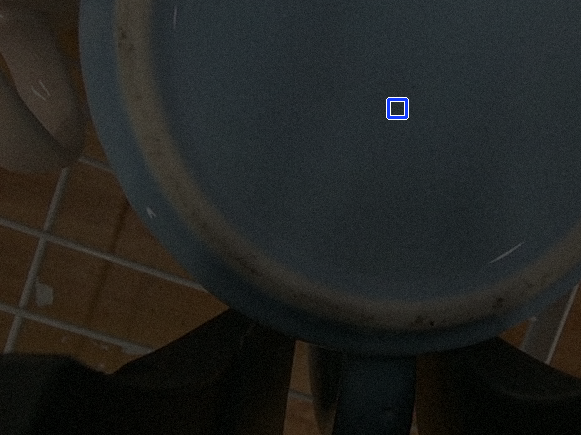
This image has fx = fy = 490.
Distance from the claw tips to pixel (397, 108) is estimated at 8cm.
